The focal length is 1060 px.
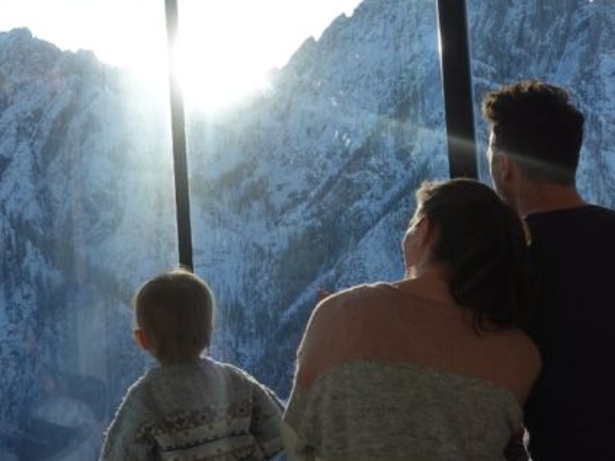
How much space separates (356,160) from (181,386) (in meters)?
2.55

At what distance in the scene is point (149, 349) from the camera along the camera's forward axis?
6.50ft

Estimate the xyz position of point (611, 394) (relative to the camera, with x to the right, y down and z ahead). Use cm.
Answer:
(47, 25, 169)

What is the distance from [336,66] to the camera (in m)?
4.25

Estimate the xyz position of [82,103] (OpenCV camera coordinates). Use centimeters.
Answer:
(-77, -43, 353)

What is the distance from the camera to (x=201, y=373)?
193 cm

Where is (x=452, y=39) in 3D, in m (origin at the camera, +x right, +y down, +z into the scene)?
(0.59, -0.78, 4.37)

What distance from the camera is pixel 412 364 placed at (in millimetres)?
1576

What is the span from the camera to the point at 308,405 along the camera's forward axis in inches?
64.5

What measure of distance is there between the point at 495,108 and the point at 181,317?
70 cm

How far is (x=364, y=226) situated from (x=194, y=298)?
8.01ft

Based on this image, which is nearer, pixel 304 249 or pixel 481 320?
pixel 481 320

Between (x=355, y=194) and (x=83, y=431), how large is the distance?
1.54 metres

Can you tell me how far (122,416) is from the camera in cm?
185

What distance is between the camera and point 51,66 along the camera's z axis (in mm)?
3471

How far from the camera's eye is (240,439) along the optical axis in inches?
75.9

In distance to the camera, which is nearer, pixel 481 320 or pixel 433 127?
pixel 481 320

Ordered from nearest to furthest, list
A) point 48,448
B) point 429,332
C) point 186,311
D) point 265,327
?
point 429,332
point 186,311
point 48,448
point 265,327

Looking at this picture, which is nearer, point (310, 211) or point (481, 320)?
point (481, 320)

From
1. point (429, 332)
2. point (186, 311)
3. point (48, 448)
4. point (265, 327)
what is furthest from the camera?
point (265, 327)

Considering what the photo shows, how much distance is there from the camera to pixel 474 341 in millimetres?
1627

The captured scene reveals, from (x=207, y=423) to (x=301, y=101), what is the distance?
243 centimetres

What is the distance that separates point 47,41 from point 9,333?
0.98 metres
